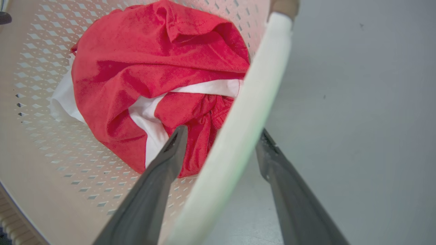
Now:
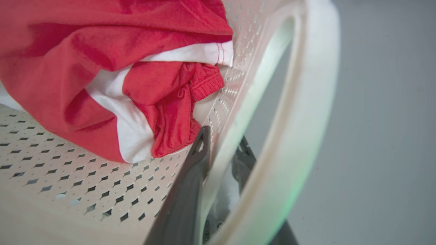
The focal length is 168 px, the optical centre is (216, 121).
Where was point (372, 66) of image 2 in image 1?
out of view
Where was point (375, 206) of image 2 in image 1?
out of view
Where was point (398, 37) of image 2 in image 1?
out of view
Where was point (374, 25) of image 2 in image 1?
out of view
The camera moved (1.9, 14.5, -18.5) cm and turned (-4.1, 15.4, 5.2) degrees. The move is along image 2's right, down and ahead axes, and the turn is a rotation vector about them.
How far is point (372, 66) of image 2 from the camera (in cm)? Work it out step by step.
Same point in image 1: out of view, so can't triangulate
Estimated depth ≈ 37.2 cm
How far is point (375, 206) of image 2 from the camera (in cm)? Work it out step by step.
Same point in image 1: out of view, so can't triangulate
Estimated depth ≈ 34.9 cm
